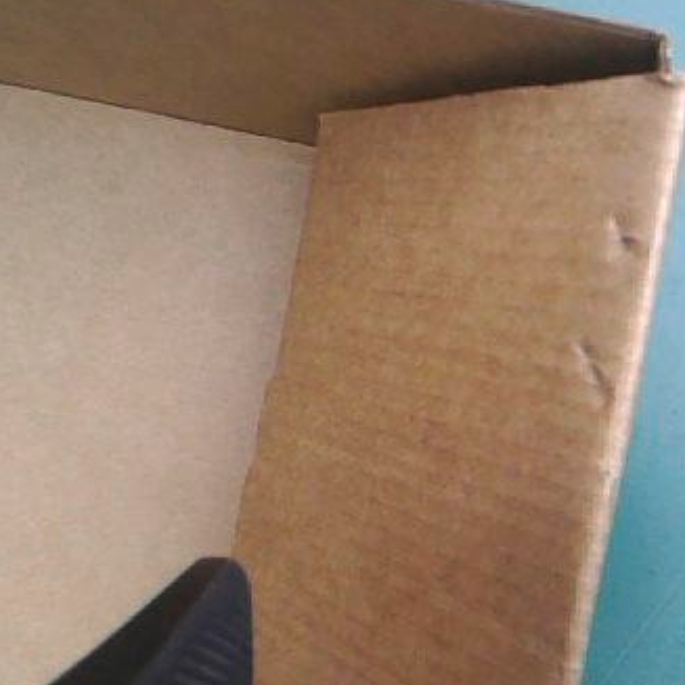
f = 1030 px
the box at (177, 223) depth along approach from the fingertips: 15.7 cm
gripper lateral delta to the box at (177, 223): left 7.4 cm
